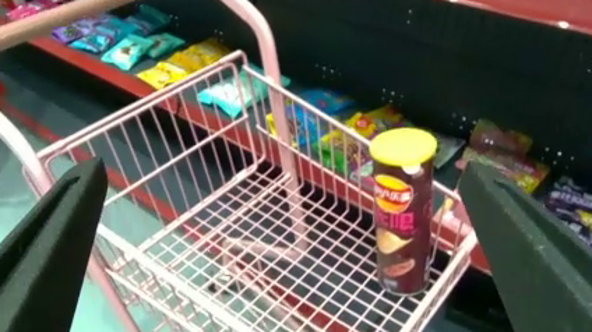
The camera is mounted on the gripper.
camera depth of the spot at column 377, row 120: 1030 millimeters.
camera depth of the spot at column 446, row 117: 1035 millimeters.
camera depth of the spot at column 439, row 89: 1008 millimeters.
